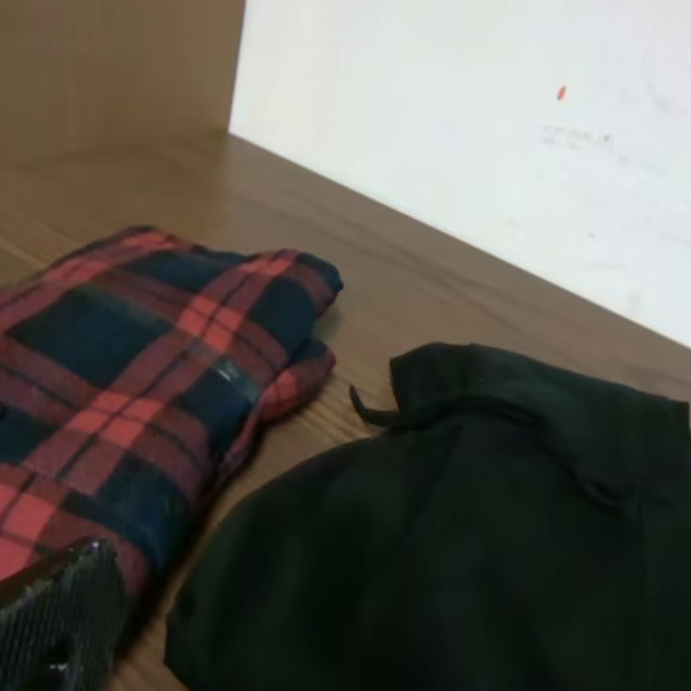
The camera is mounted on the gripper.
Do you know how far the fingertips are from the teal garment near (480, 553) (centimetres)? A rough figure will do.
17

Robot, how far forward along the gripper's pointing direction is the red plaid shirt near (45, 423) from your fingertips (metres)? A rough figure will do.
0.13

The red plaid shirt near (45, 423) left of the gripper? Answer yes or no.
Yes

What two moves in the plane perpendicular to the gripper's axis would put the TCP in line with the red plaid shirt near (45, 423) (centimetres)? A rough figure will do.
left by 14, down by 6

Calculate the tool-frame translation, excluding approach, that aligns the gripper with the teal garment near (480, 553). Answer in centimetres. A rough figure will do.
right by 3, down by 11

